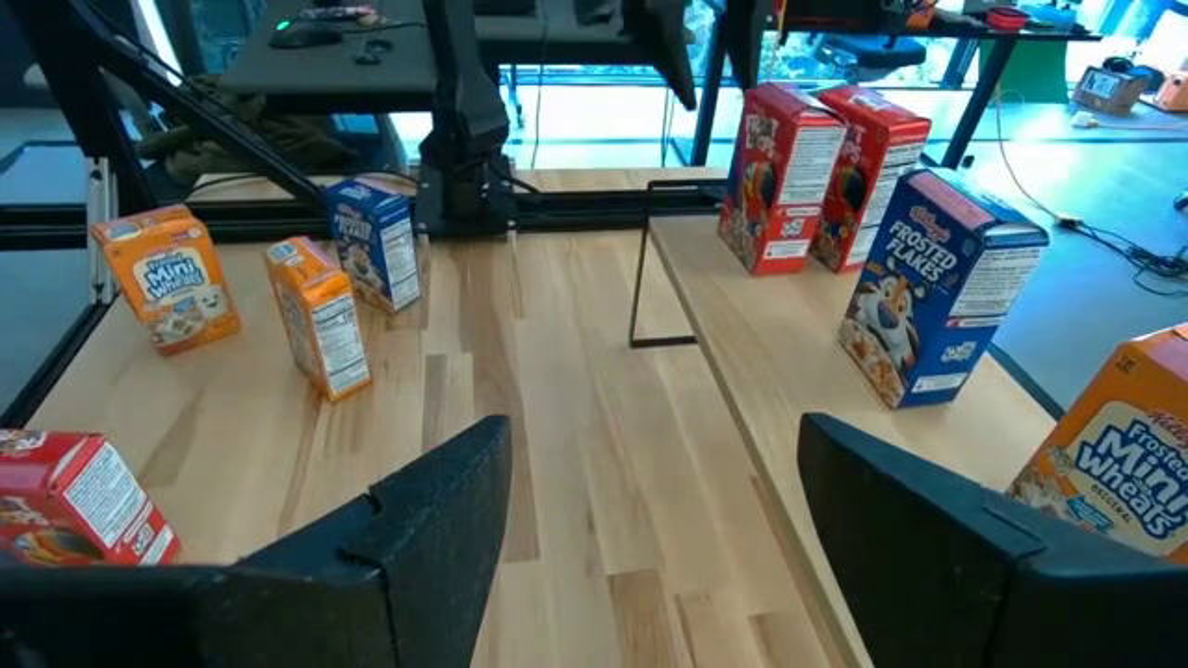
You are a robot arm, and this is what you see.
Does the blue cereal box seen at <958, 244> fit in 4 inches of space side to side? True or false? true
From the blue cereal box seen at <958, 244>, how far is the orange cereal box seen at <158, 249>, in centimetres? approximately 60.1 centimetres
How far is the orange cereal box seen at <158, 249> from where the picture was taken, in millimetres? approximately 511 millimetres
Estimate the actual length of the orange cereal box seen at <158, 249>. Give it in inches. approximately 5.0 inches
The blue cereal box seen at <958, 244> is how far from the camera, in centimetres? approximately 30.4 centimetres
